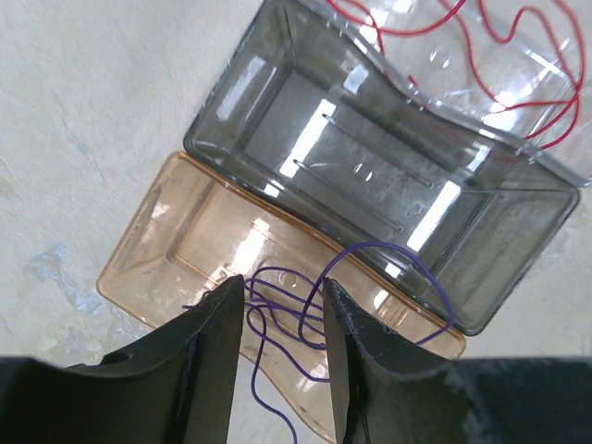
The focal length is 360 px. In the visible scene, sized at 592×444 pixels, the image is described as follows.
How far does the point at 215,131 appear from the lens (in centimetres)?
18.0

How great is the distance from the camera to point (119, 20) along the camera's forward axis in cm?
21.8

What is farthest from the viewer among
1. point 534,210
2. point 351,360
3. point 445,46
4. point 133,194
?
point 133,194

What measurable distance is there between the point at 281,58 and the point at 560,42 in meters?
0.160

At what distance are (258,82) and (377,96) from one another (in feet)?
0.230

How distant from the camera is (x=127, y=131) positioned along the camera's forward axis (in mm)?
226

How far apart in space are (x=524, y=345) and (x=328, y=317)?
0.595 feet

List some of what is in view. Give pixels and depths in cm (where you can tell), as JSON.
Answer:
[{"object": "red cable", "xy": [511, 36]}, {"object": "purple cable", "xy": [371, 243]}, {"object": "amber tray", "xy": [185, 241], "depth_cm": 23.1}]

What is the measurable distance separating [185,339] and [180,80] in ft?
0.607

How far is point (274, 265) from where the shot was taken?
0.230m

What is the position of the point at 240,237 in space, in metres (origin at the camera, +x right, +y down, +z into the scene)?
(-0.039, 0.008, 0.229)

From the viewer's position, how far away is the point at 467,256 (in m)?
0.206

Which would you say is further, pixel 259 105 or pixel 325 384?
pixel 325 384

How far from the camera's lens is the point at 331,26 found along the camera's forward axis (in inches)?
5.91

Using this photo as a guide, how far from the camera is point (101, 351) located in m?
0.245

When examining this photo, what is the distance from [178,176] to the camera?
0.162m

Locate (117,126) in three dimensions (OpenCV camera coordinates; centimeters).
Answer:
(-11.6, -6.2, 22.6)
